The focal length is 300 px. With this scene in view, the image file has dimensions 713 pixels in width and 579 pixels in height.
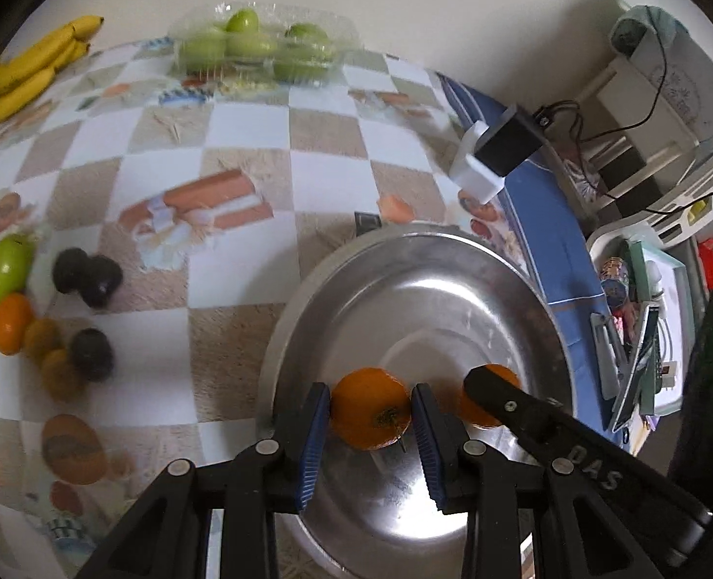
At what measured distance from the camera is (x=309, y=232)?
0.188 meters

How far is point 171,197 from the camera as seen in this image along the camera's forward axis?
6.38 inches

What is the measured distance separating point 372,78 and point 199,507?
40.1 cm

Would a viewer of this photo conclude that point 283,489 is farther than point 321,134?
No

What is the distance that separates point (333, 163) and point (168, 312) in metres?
0.159

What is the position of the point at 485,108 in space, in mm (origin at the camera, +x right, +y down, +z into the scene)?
(205, -300, 392)

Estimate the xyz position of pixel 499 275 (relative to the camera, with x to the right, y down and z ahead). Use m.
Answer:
(0.105, -0.011, 0.203)

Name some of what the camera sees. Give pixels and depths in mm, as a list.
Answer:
- bowl (411, 261): 200 mm

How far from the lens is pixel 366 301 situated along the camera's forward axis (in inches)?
7.26

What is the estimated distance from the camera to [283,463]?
0.072 meters

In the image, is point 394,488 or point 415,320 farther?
point 415,320

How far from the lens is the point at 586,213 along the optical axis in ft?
1.337

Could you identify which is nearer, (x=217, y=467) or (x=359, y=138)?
(x=217, y=467)

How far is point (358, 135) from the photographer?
243 millimetres

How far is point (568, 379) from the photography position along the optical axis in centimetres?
18.9

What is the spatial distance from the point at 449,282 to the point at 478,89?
1.445ft

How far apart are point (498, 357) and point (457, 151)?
0.223 m

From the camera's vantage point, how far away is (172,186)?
0.540 feet
